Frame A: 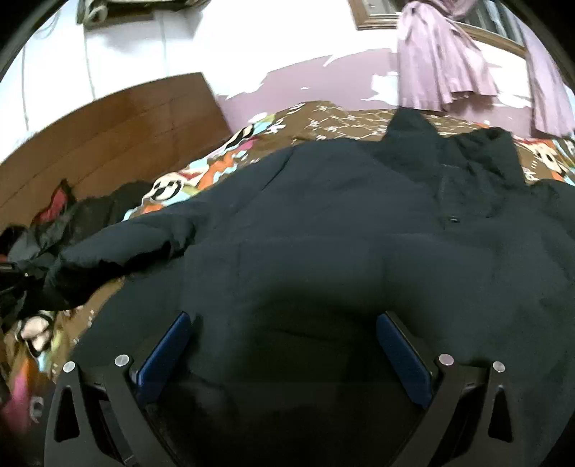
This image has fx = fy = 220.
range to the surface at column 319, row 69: 77.2 cm
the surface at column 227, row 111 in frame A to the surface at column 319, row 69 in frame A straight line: 60.7 cm
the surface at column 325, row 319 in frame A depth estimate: 11.0 cm
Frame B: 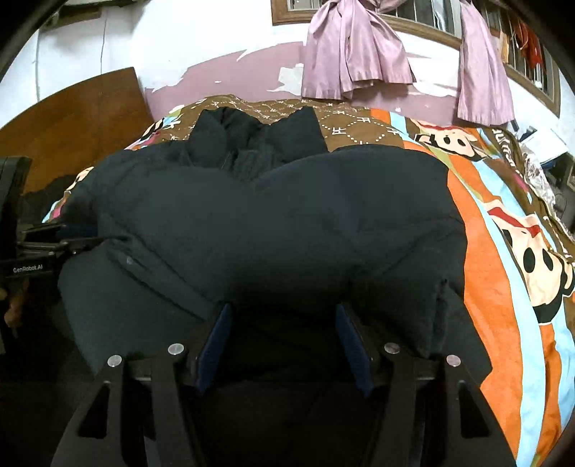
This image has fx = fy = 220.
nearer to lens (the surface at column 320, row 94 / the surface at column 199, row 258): the surface at column 199, row 258
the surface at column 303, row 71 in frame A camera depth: 80.5 cm
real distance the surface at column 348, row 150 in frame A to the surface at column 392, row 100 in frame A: 85.6 cm
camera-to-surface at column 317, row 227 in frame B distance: 12.5 cm
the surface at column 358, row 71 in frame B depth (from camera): 63.5 cm
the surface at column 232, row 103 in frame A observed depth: 106.1 cm
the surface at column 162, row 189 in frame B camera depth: 15.4 cm
